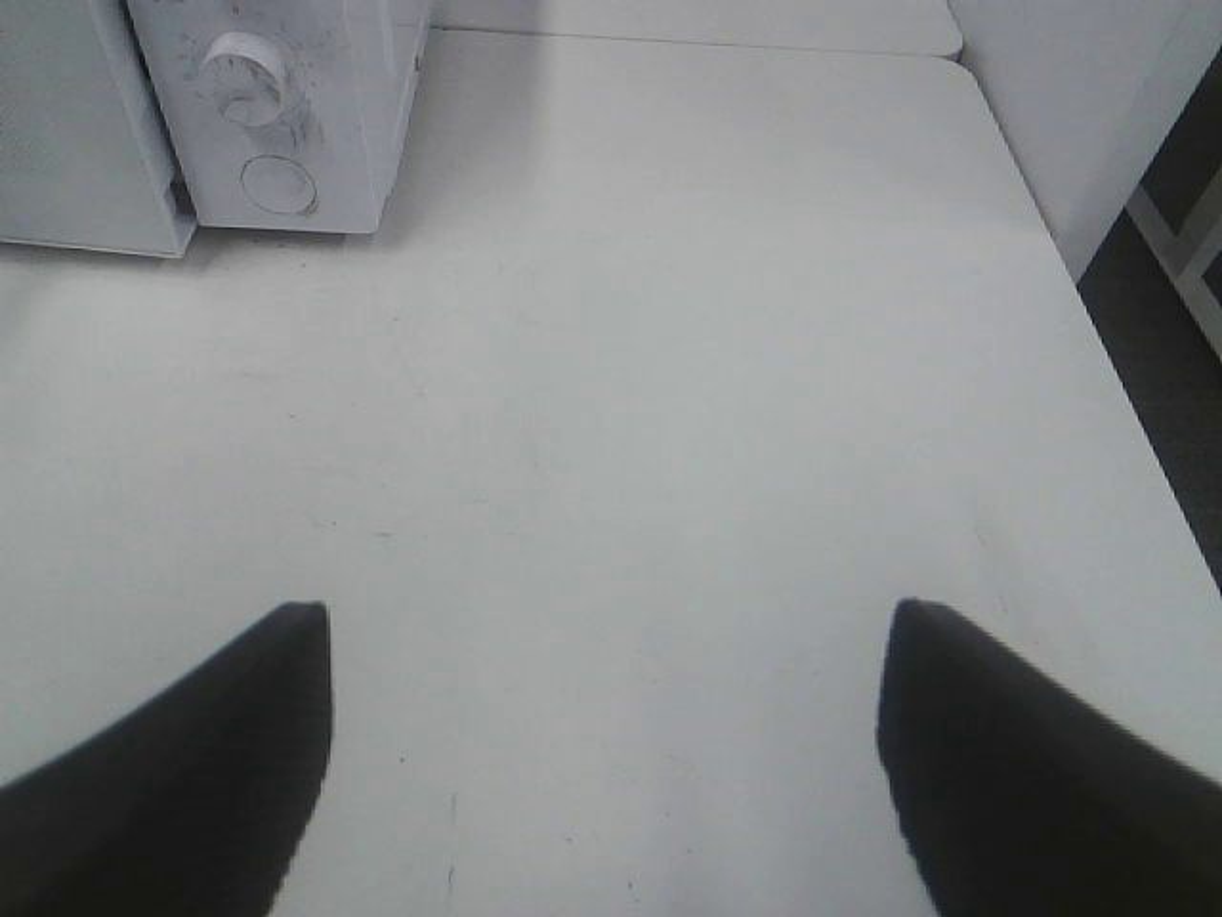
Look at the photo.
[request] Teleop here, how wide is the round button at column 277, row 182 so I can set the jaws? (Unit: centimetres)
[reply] I'd say 3.6cm.
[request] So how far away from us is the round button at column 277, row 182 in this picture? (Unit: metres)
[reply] Depth: 0.482m.
